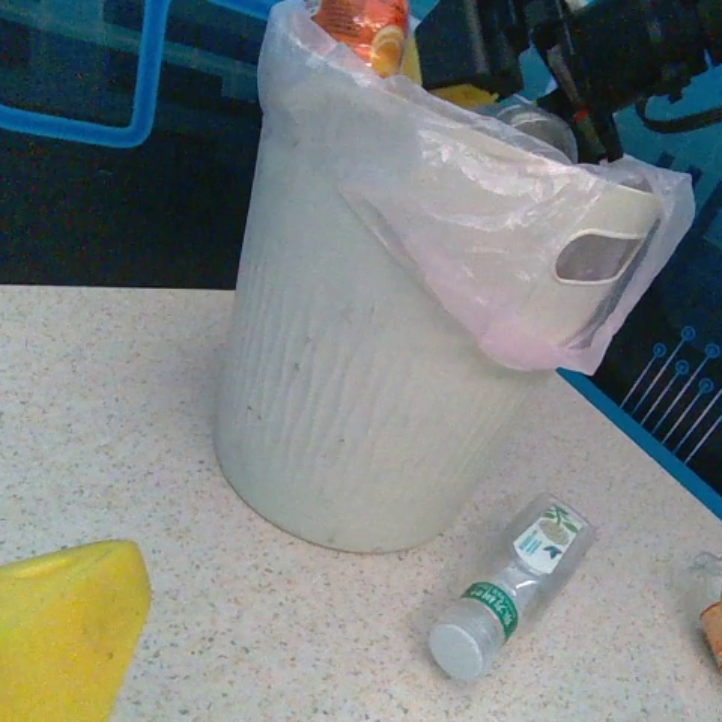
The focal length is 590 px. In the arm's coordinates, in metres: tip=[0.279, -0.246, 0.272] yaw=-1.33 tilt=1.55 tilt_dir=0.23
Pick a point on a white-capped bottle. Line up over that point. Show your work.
White-capped bottle: pixel (513, 594)
Going straight down, the gripper lands: below the image
Gap right in the image ≈ 0.139 m
Gap up in the image ≈ 0.196 m
Image right, in the arm's axes = (cos(yaw), sin(yaw)) = (cos(-1.33), sin(-1.33)) = (0.238, -0.971)
Image up, in the arm's axes = (-sin(yaw), cos(yaw)) = (0.971, 0.238)
Move = gap right * image right + gap up * image up = 0.139 * (0.238, -0.971) + 0.196 * (0.971, 0.238) = (0.223, -0.088) m
Goal = tip + move = (0.279, -0.246) + (0.223, -0.088) = (0.502, -0.334) m
Length of the move = sqrt(0.223^2 + (-0.088)^2) = 0.240 m
Lined up already (within 0.02 m)? 0.240 >= 0.02, so no
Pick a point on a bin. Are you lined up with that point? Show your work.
Bin: pixel (337, 406)
Going straight down, the gripper lands: below the image
Gap right in the image ≈ -0.010 m
Gap up in the image ≈ 0.224 m
Image right, in the arm's axes = (cos(yaw), sin(yaw)) = (cos(-1.33), sin(-1.33)) = (0.238, -0.971)
Image up, in the arm's axes = (-sin(yaw), cos(yaw)) = (0.971, 0.238)
Move = gap right * image right + gap up * image up = -0.010 * (0.238, -0.971) + 0.224 * (0.971, 0.238) = (0.215, 0.063) m
Goal = tip + move = (0.279, -0.246) + (0.215, 0.063) = (0.494, -0.183) m
Length of the move = sqrt(0.215^2 + 0.063^2) = 0.224 m
Lined up (within 0.02 m)? 0.224 >= 0.02, so no
